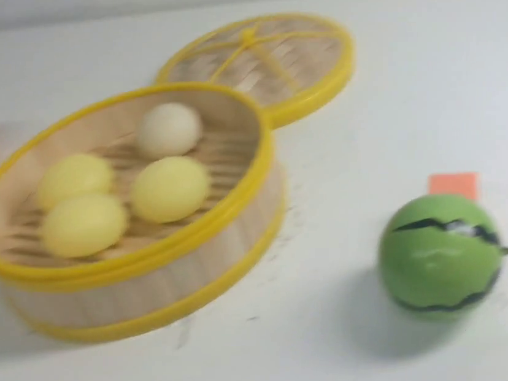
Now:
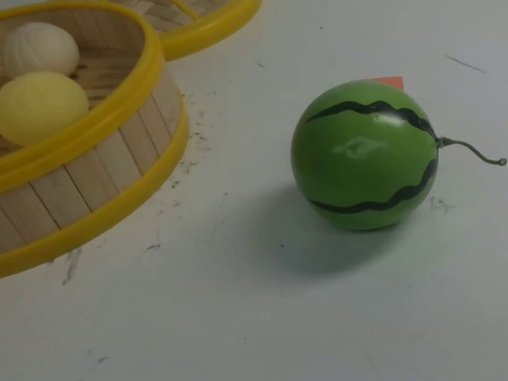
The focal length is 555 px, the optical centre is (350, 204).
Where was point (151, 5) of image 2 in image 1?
[259, 76]
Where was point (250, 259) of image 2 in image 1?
[336, 337]
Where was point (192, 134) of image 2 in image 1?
[288, 208]
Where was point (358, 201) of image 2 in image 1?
[431, 304]
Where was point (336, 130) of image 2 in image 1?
[415, 245]
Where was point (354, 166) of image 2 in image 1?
[430, 277]
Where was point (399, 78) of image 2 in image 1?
[474, 176]
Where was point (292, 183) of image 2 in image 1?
[373, 267]
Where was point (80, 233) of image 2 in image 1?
[198, 299]
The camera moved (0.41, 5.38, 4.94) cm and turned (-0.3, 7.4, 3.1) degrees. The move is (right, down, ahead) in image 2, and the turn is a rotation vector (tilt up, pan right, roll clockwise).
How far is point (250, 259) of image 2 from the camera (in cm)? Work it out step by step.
In image 1: (336, 337)
Lens distortion: small
With the camera's turn undone = (336, 337) rotated by (0.3, -7.4, -3.1) degrees = (271, 338)
Disparity in y = 338 − 259 = 79 px
Pixels from centre = 338 − 204 = 134 px
Depth = (focal length × move down − pixels from centre × move ahead) ÷ disparity = (555 × 5.38 − 134 × 4.94) ÷ 79 = (2985.9 − 661.96) ÷ 79 = 2323.94 ÷ 79 = 29.4 cm
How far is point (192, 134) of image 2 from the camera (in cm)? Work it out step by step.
In image 1: (288, 208)
Lens distortion: small
With the camera's turn undone = (288, 208) rotated by (0.3, -7.4, -3.1) degrees = (214, 211)
Disparity in y = 211 − 134 = 77 px
Pixels from centre = 211 − 204 = 7 px
Depth = (focal length × move down − pixels from centre × move ahead) ÷ disparity = (555 × 5.38 − 7 × 4.94) ÷ 77 = (2985.9 − 34.58) ÷ 77 = 2951.32 ÷ 77 = 38.3 cm
